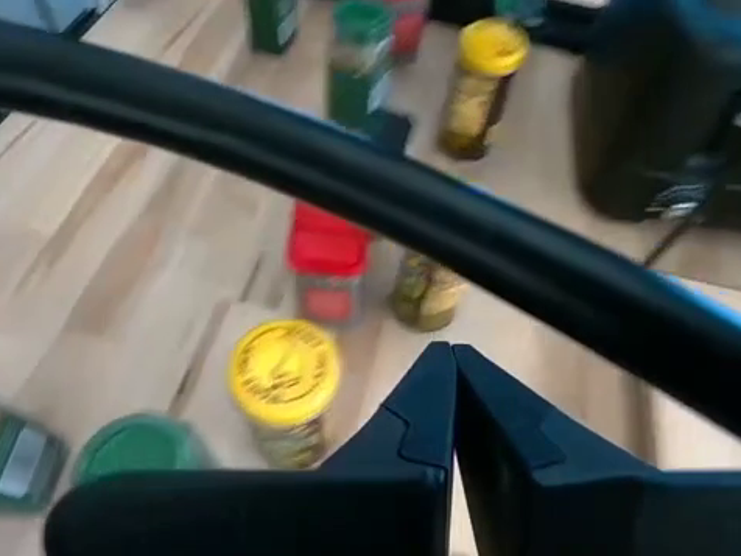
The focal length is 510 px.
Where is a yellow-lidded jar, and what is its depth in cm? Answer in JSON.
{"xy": [282, 376], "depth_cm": 22.0}
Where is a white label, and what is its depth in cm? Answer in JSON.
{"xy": [27, 452], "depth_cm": 26.0}
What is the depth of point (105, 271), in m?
0.357
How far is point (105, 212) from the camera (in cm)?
38.4
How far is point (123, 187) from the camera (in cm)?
39.9
